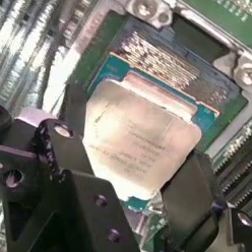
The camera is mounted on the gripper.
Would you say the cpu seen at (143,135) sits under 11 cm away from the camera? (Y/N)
N
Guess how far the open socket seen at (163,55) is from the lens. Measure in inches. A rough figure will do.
6 in
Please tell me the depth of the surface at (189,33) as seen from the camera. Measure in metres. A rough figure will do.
0.15 m
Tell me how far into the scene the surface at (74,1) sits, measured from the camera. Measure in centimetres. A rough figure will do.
15 cm
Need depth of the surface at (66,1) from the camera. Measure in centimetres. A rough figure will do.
15 cm
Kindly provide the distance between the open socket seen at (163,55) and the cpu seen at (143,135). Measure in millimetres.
32 mm
